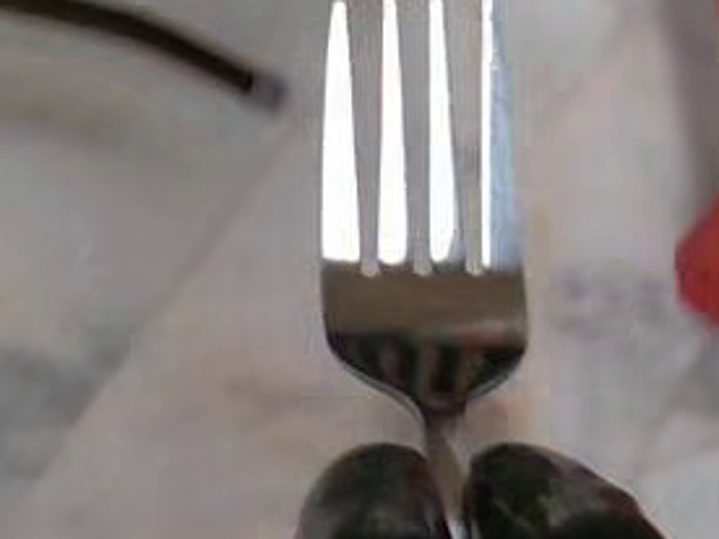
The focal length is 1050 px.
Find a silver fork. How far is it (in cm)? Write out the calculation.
Pixel: (423, 300)
Endpoints: (322, 269), (519, 252)
Size in the image = √((519 - 322)² + (269 - 252)²) = 198 px
Actual size ≈ 2.4 cm
Distance = focal length · actual size / size in the image = 1050 · 2.4 / 198 = 12.7 cm
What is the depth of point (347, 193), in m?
0.12
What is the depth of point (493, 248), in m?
0.12
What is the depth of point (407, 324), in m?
0.12
